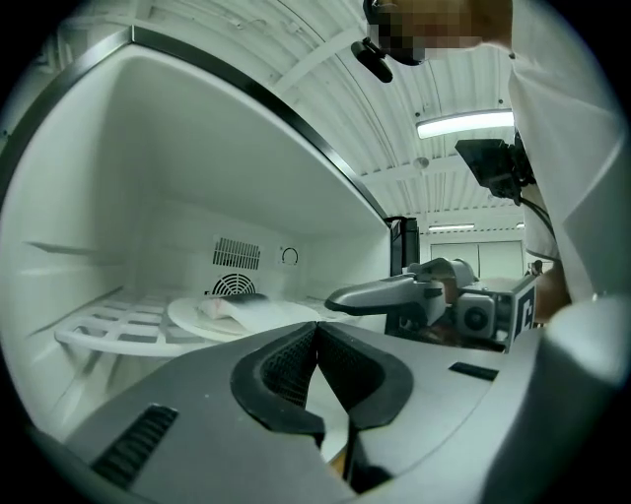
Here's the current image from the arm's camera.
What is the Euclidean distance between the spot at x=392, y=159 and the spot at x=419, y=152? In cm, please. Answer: Somewhere around 79.6 centimeters.
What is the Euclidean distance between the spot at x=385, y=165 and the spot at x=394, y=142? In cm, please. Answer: Somewhere around 94.2 centimeters.
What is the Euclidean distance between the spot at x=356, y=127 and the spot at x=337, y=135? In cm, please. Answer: Somewhere around 50.4 centimeters.
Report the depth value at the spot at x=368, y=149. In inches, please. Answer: That's 136.5 inches.
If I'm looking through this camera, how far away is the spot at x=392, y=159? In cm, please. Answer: Roughly 367.9 centimeters.
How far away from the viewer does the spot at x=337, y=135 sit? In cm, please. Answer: The spot at x=337, y=135 sits about 312.1 centimeters away.
